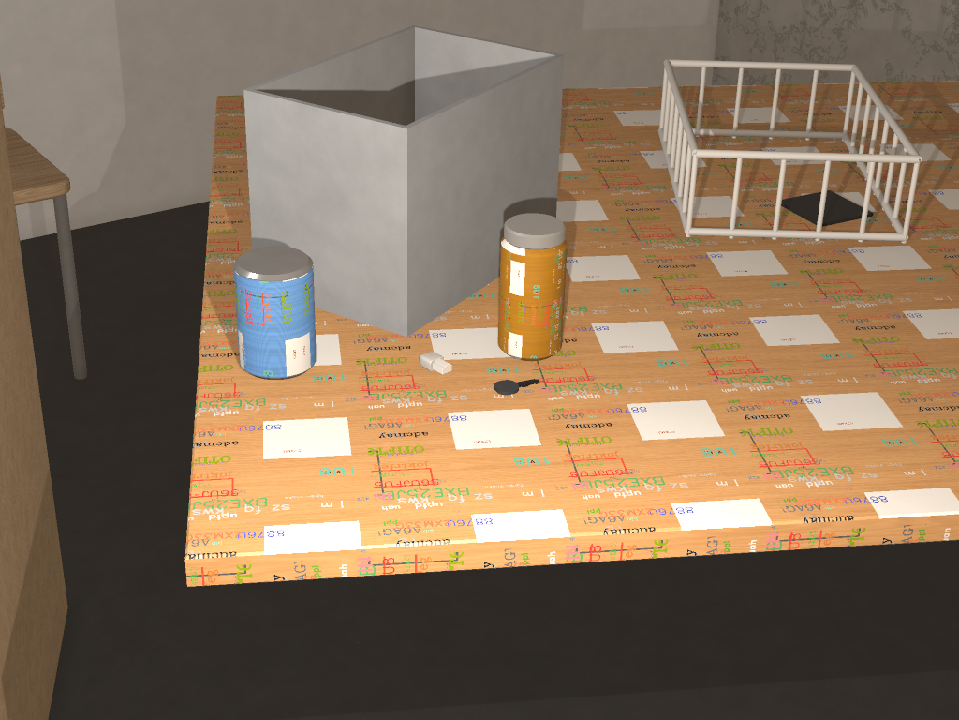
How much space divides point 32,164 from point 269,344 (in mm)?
1962

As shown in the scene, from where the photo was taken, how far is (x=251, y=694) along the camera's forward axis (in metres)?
2.388

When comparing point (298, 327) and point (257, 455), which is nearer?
point (257, 455)

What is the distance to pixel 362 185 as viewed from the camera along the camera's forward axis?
1.463 metres

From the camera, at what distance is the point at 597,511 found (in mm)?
1236

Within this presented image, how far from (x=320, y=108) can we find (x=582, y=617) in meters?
1.364

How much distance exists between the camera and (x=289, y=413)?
4.485 feet

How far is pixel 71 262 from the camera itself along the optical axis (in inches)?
124.60

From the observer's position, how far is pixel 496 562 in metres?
1.208

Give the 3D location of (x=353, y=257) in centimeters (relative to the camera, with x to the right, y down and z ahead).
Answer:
(-12.7, -10.4, 150.6)

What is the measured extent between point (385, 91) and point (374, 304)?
310 mm

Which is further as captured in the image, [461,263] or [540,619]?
[540,619]

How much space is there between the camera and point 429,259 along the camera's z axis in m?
1.505

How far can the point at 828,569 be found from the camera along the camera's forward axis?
2.723 metres

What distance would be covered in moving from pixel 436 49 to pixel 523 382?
1.590ft

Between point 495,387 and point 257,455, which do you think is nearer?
point 257,455

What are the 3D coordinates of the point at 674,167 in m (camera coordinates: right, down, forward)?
(0.253, -0.249, 1.931)
